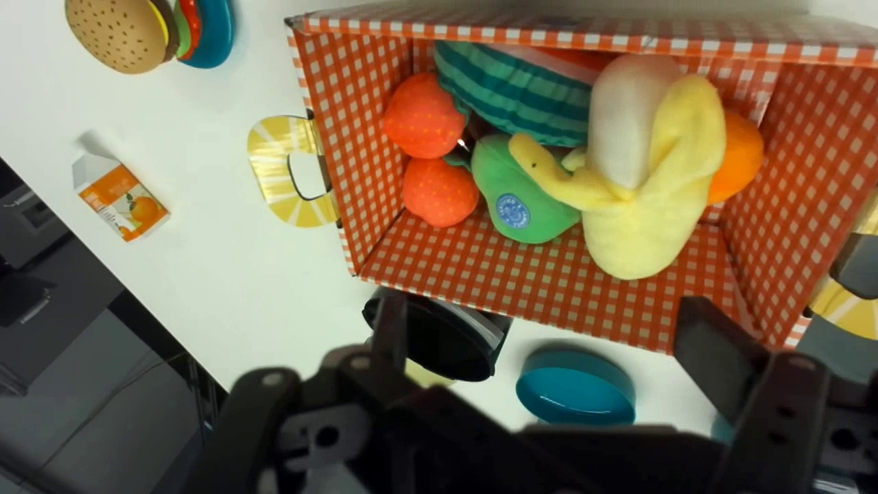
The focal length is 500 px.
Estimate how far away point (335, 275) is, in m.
0.541
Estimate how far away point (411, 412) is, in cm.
9.1
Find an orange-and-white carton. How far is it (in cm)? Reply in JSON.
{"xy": [124, 197], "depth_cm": 53.8}
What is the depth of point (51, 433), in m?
2.281
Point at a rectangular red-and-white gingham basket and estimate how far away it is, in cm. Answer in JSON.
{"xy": [357, 130], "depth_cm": 30.8}
